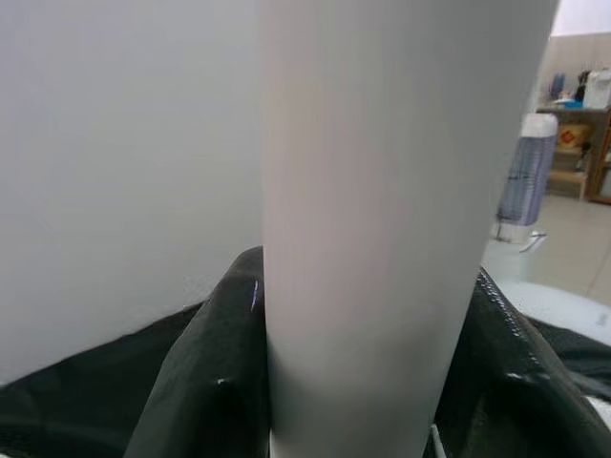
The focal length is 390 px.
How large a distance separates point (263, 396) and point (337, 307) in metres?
0.019

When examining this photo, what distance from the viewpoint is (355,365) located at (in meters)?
0.057

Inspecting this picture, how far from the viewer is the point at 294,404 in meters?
0.063

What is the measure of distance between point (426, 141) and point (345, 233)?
0.016 metres

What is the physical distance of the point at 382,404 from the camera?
0.198 feet

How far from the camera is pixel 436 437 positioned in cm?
6.9

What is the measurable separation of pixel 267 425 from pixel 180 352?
0.020 metres

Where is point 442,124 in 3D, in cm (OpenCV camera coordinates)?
(1.8, -1.4, 5.1)

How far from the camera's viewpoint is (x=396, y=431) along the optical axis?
0.063m

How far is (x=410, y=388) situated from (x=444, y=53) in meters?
0.048

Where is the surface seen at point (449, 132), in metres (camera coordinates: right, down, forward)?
(0.019, -0.013, 0.051)

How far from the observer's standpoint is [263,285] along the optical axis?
67 mm

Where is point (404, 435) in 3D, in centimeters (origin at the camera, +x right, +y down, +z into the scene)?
(1.6, 3.4, 6.4)

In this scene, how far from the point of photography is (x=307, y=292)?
0.181ft

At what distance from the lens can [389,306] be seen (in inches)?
2.12

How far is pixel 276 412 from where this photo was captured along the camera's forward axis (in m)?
0.066
